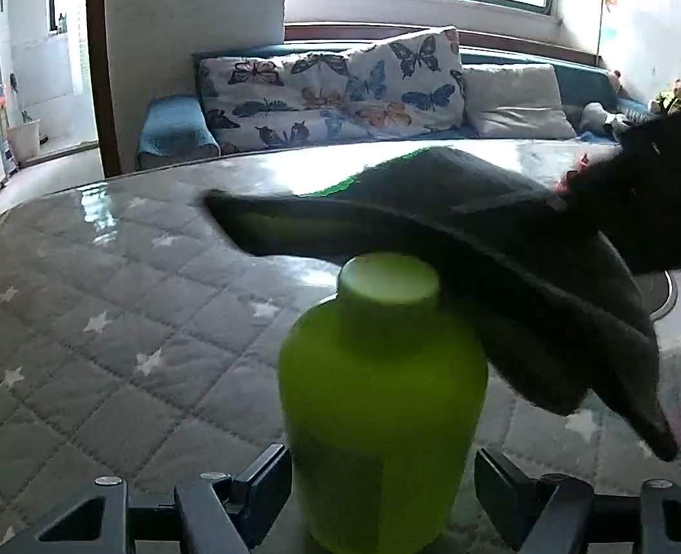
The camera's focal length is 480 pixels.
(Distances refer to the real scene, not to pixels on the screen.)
1. What distance separates the spot at pixel (69, 169) from the spot at pixel (486, 53)?
2573 mm.
2. Which one is deeper in the image, the spot at pixel (477, 37) or the spot at pixel (473, 530)?
The spot at pixel (477, 37).
3. Tell me the distance from the camera to the spot at pixel (470, 493).
188 mm.
4. The spot at pixel (486, 53) vs the spot at pixel (438, 420), which is nearer the lens?
The spot at pixel (438, 420).
5. Quick sanity check: the spot at pixel (69, 169) more than 2100 mm out from the camera?
Yes.
6. Give the depth of the spot at pixel (226, 545) relative to the camera.
70 mm.
7. How long would a straight line from the spot at pixel (438, 420) to the spot at pixel (473, 530) be?
102 mm.
